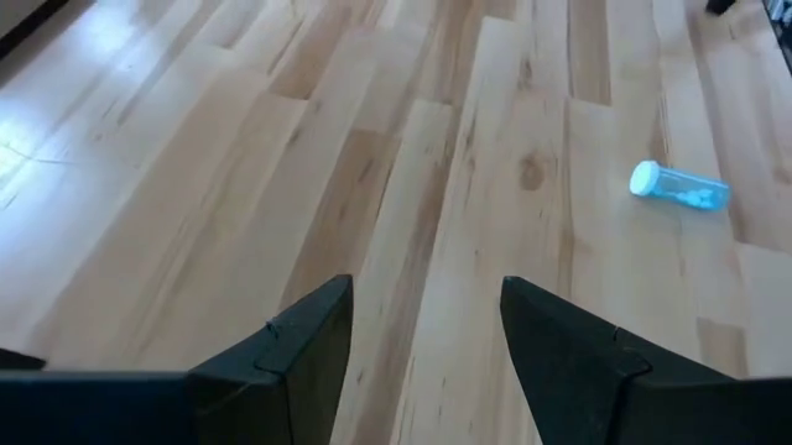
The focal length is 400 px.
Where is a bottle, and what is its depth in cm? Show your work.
Location: (680, 186)
Edges: (676, 201), (683, 170)
Span in the image = sqrt((683 - 676)^2 + (201 - 170)^2) = 32 px
Physical span ≈ 2.4 cm
Depth = focal length * physical span / span in the image = 400 * 2.4 / 32 = 30.0 cm
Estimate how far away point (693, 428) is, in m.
0.049
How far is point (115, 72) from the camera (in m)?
0.349
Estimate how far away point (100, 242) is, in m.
0.268
